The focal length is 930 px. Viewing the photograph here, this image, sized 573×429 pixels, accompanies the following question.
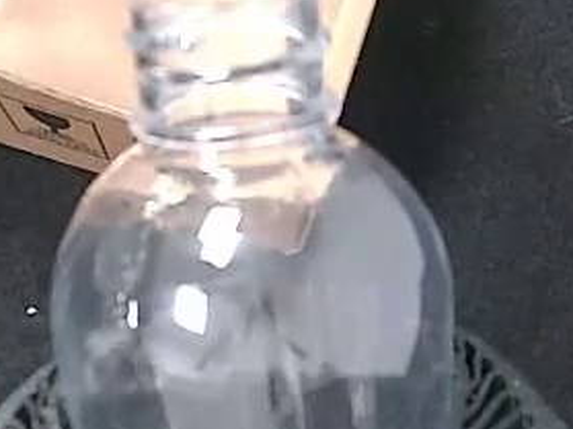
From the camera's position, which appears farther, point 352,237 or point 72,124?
point 72,124

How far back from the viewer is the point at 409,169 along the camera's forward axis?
0.786 feet

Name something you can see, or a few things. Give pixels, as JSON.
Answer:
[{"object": "clear bottle", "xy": [245, 167]}]

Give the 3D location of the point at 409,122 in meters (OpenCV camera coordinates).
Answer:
(0.032, -0.024, 0.244)

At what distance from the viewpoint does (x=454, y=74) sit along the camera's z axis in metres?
0.249

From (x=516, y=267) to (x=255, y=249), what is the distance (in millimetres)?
127

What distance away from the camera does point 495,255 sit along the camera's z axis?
233mm

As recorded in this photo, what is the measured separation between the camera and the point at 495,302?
22.9 centimetres

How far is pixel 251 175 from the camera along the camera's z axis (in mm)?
123

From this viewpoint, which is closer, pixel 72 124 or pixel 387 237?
pixel 387 237

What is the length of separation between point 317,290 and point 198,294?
0.016 meters

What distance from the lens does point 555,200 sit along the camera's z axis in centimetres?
23.8

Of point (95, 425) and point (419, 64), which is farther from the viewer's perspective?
point (419, 64)

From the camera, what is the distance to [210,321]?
12.1cm

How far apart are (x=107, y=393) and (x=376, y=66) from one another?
5.78 inches

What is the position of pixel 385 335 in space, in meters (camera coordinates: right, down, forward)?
(0.013, 0.017, 0.127)

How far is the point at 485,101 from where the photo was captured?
0.246m
